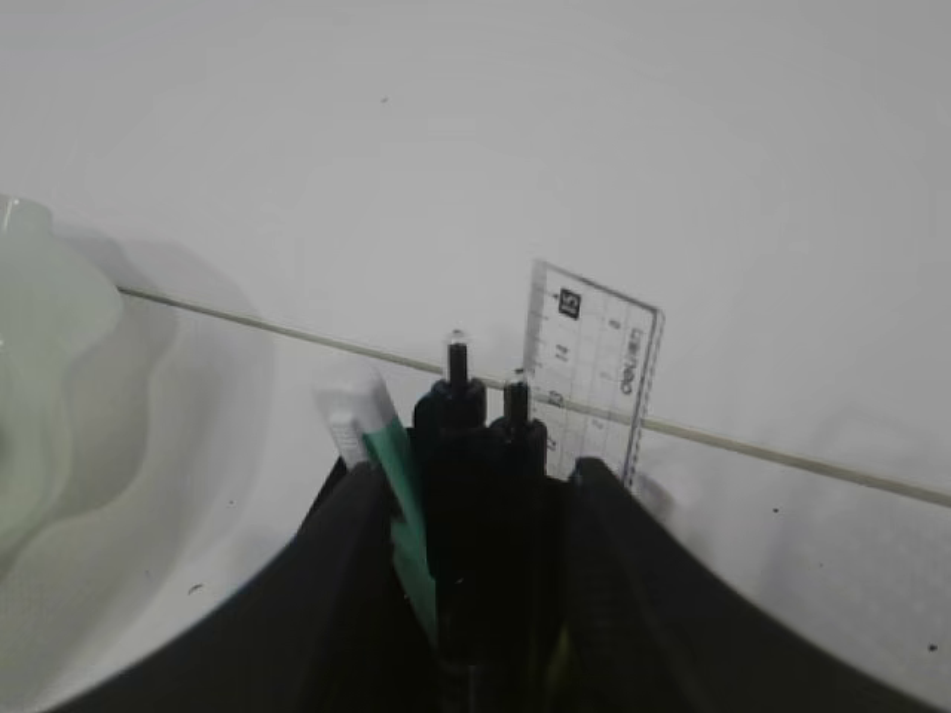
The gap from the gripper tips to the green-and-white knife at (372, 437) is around 1.4 inches.
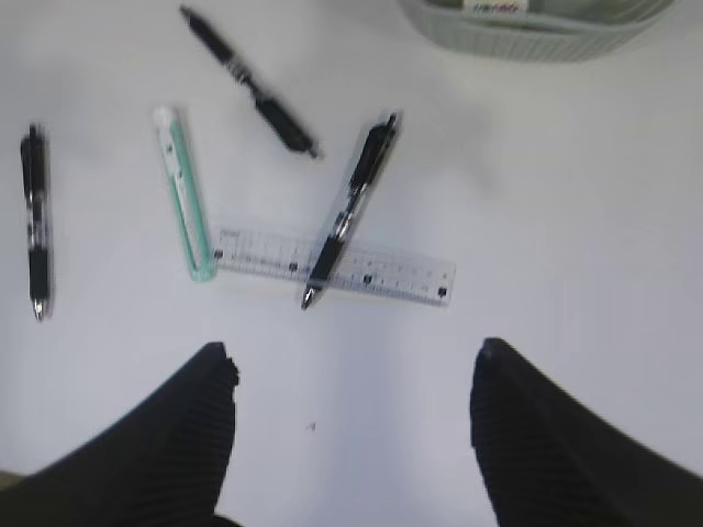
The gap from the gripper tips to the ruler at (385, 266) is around 9.4 inches.
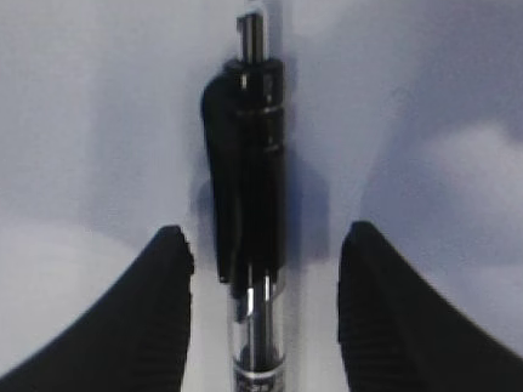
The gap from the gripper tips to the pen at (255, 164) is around 0.8 inches.
